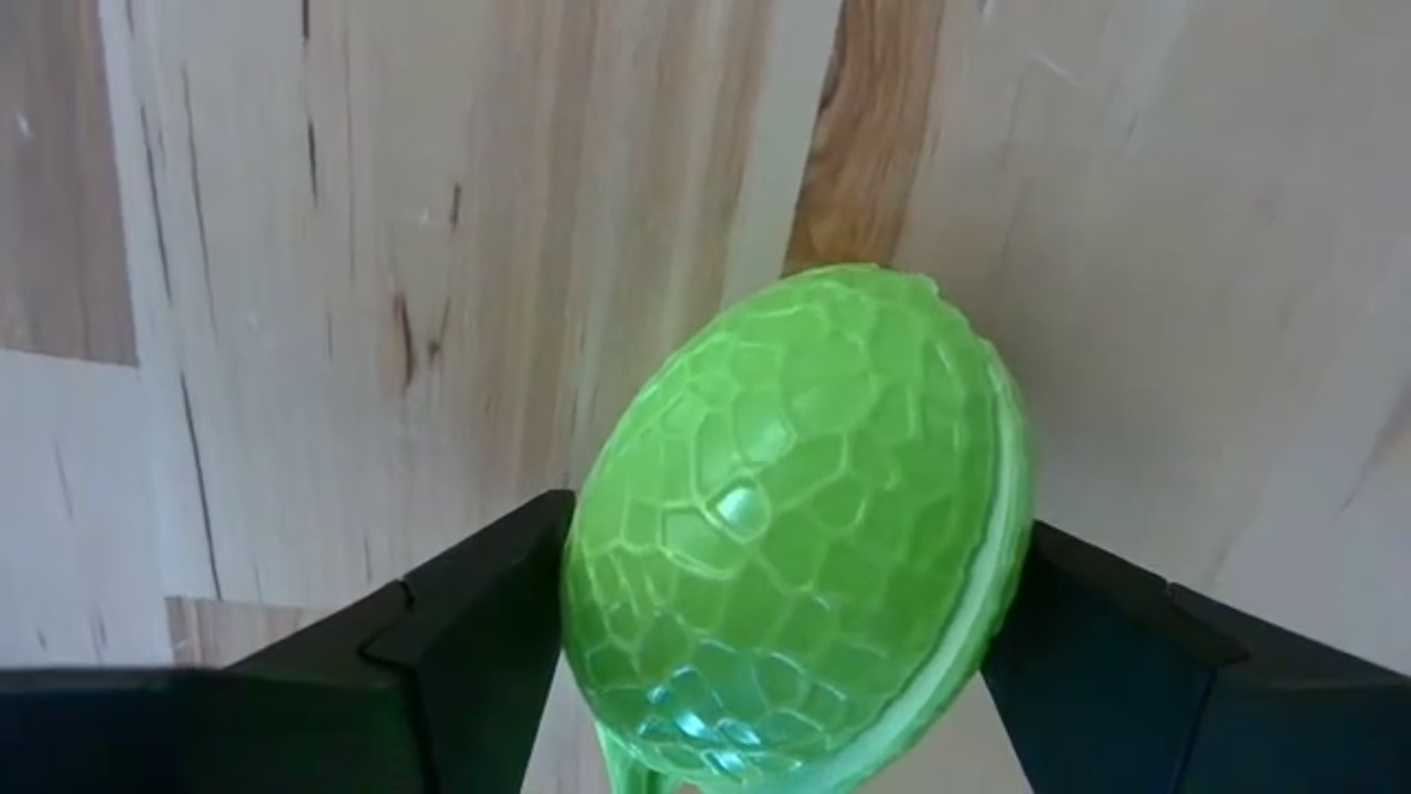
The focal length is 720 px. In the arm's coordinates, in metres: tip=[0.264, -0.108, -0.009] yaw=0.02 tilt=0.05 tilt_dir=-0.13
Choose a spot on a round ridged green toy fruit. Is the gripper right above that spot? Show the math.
Round ridged green toy fruit: pixel (801, 532)
Spot straight below the gripper: (777, 528)
Offset right in the image: about -0.003 m
Offset up in the image: about 0.020 m
Image right, in the arm's axes = (cos(yaw), sin(yaw)) = (cos(0.02), sin(0.02)) = (1.000, 0.020)
Image up, in the arm's axes = (-sin(yaw), cos(yaw)) = (-0.020, 1.000)
Move = offset right * image right + offset up * image up = -0.003 * (1.000, 0.020) + 0.020 * (-0.020, 1.000) = (-0.003, 0.020) m
Target = tip + move = (0.264, -0.108) + (-0.003, 0.020) = (0.261, -0.088) m
Length of the move = sqrt((-0.003)^2 + 0.020^2) = 0.02022 m
Lined up (within 0.02 m)? 0.02022 >= 0.02, so no
